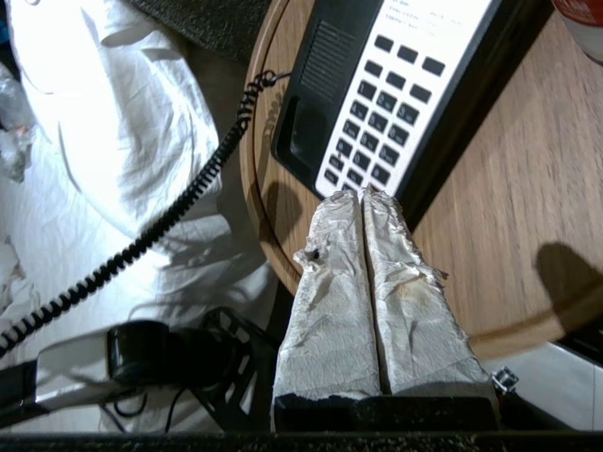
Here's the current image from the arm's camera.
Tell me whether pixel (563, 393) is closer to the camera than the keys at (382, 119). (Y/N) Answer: N.
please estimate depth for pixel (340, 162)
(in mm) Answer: 306 millimetres or so.
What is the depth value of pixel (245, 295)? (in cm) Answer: It's roughly 70.5 centimetres from the lens.
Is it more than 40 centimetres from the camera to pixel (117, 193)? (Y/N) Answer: Y.
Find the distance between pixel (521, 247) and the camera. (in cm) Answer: The depth is 24.4 centimetres.
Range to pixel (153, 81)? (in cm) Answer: Approximately 53.2 centimetres.
